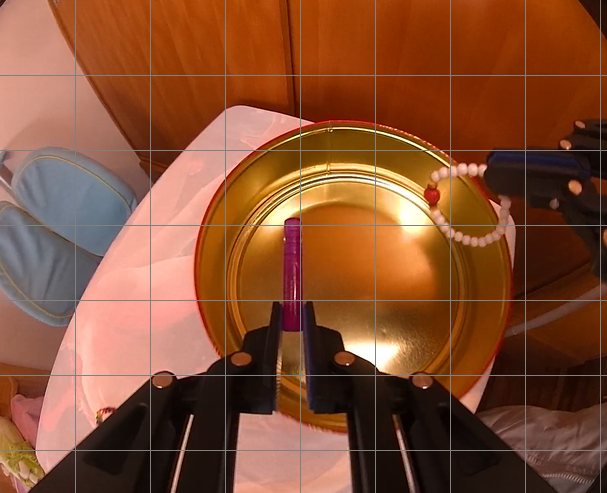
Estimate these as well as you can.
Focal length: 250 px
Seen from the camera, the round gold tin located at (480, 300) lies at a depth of 202 mm.
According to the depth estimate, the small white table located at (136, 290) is 247 mm from the camera.
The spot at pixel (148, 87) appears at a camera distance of 442 mm.
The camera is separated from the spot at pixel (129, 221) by 284 mm.
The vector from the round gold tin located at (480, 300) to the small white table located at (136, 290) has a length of 371 mm.
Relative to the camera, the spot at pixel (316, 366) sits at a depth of 75 mm.
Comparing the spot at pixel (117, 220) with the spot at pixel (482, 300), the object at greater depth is the spot at pixel (117, 220).
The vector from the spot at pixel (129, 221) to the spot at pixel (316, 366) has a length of 327 mm.
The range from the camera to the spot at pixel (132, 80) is 429 mm.
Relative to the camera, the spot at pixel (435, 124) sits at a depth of 314 mm.
